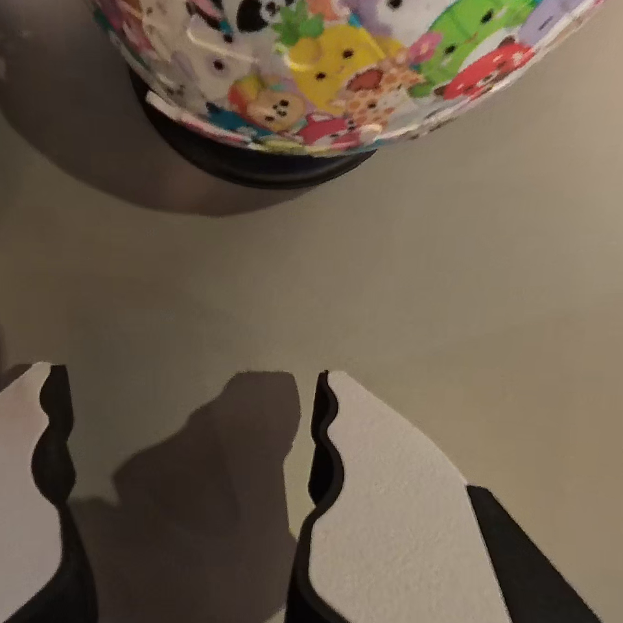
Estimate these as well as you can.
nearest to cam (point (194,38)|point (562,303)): point (194,38)
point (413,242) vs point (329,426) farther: point (413,242)
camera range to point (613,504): 7.0 inches
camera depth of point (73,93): 6.5 inches
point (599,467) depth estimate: 7.1 inches
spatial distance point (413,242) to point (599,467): 3.6 inches
